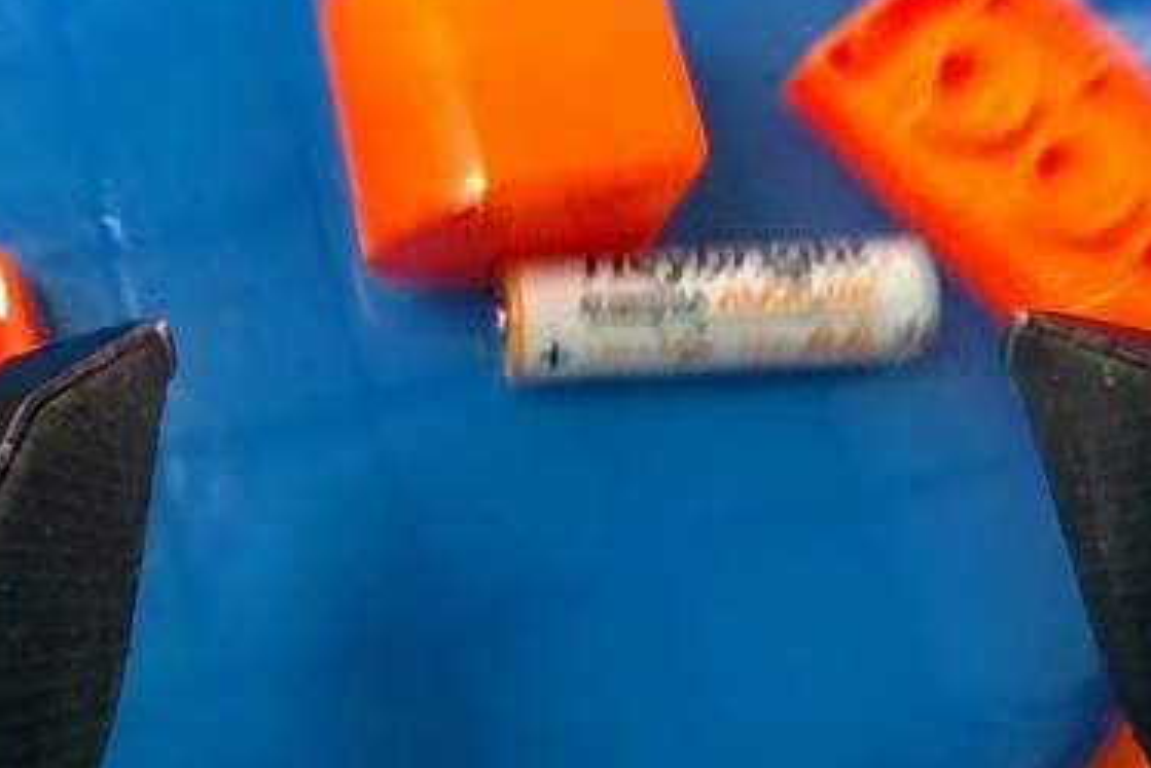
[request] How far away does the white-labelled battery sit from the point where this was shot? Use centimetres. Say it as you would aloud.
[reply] thirteen centimetres
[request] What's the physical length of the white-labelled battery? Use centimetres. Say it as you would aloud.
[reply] five centimetres
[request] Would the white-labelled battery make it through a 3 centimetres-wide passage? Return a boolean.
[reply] true
